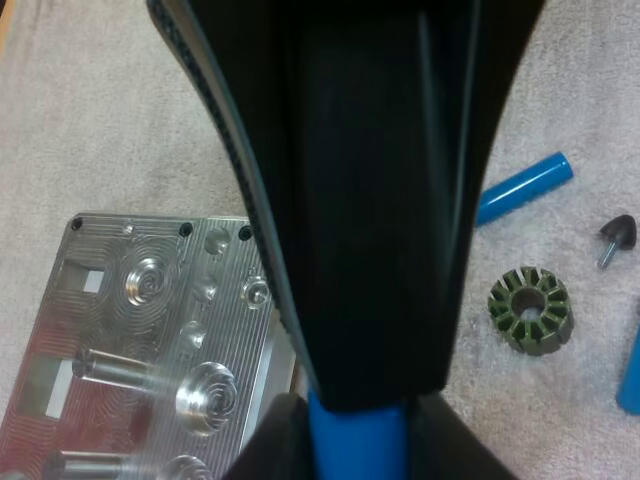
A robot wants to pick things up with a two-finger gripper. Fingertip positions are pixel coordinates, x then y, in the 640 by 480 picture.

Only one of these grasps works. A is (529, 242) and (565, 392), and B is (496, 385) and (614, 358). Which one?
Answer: A

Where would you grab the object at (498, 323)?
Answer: [[479, 334], [589, 297]]

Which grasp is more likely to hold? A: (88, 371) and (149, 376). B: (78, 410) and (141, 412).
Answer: A

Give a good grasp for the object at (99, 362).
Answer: [[113, 398], [123, 348]]

